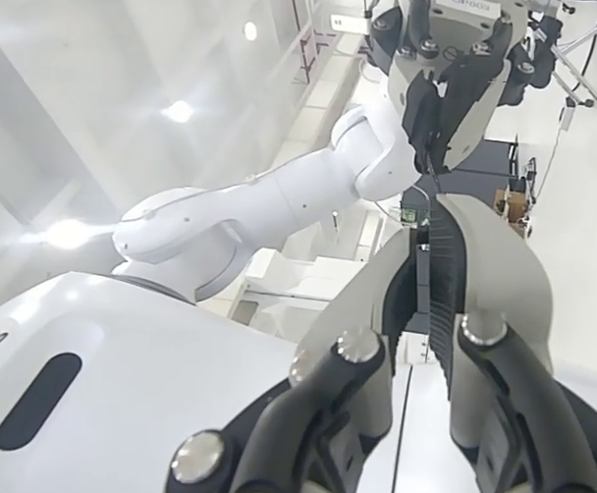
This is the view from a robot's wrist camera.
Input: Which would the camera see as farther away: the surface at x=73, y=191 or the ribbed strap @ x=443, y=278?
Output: That would be the surface at x=73, y=191.
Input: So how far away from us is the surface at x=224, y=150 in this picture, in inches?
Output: Looks like 261.4 in.
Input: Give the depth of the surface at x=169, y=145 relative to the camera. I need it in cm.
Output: It's 592.2 cm away.
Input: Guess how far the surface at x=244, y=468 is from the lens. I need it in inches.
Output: 2.9 in from the camera.
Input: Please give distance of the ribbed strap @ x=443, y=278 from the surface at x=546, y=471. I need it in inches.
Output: 2.1 in
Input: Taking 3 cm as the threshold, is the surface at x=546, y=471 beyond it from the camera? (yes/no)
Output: Yes.
